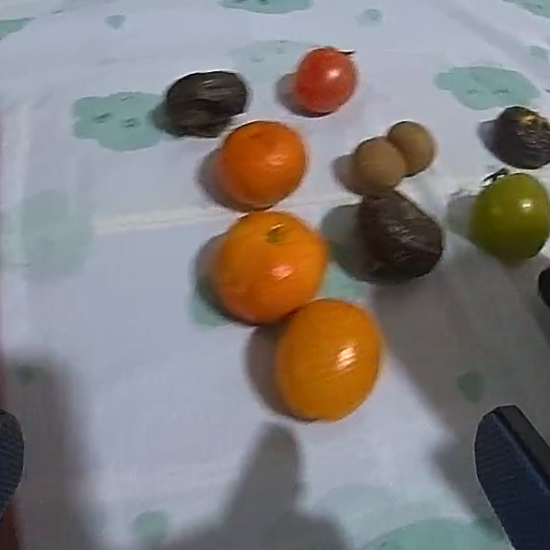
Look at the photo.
Turn the image a quarter turn anticlockwise: which of the red tomato @ column 323, row 83 or the green tomato @ column 508, row 221 is then nearer the right-hand edge?
Options: the green tomato | the red tomato

the green tomato

After mirroring the image left-to-right, which would appear higher, the red tomato @ column 323, row 83 or the green tomato @ column 508, row 221?
Options: the red tomato | the green tomato

the red tomato

Is this statement false or true: the green tomato @ column 508, row 221 is not to the right of the red tomato @ column 323, row 83?
Options: false | true

false

A pointer held at the green tomato @ column 508, row 221 should indicate the dark wrinkled fruit @ column 200, row 104. Which way in the image does it aim horizontally, right or left?
Options: left | right

left

